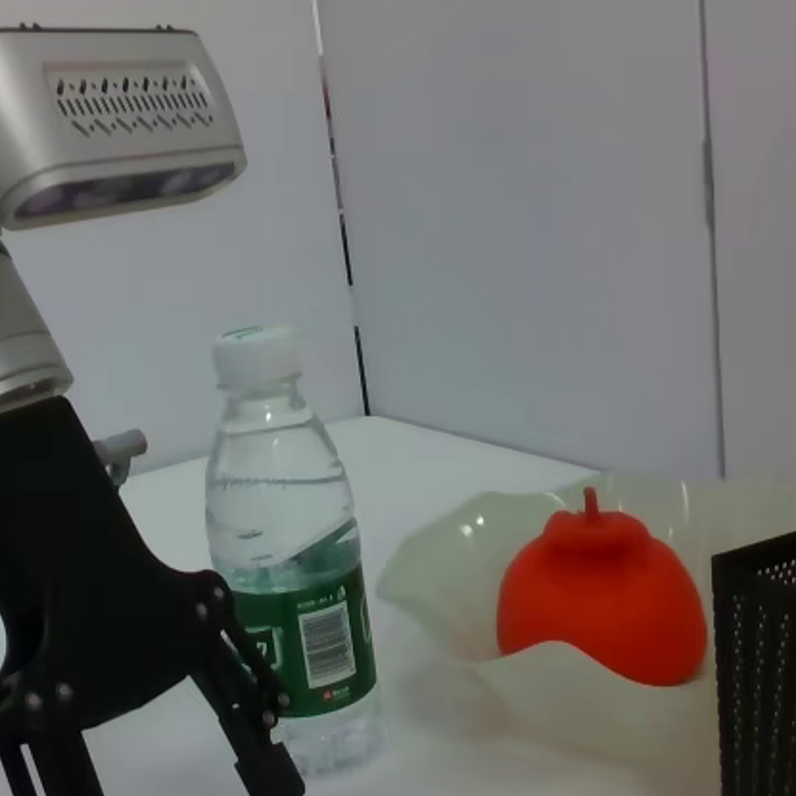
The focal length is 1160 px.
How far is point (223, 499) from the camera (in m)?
0.444
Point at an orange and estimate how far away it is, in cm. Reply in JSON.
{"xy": [603, 597], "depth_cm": 48.0}
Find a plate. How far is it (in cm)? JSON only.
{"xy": [493, 585], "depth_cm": 55.5}
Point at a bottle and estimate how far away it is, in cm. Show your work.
Location: (286, 557)
Edges: (247, 330), (325, 776)
Span in the image = sqrt((325 - 247)^2 + (776 - 330)^2) = 453 px
Physical span: about 17.9 cm
Distance from the camera = focal length * physical span / span in the image = 1160 * 17.9 / 453 = 45.8 cm
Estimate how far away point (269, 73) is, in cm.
94.5
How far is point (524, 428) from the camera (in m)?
0.854
